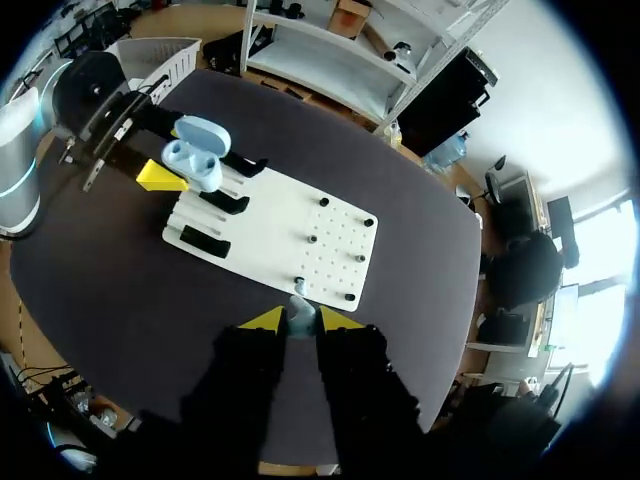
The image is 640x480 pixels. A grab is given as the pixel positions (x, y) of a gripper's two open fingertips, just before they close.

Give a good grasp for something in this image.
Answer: [[200, 259], [213, 228]]

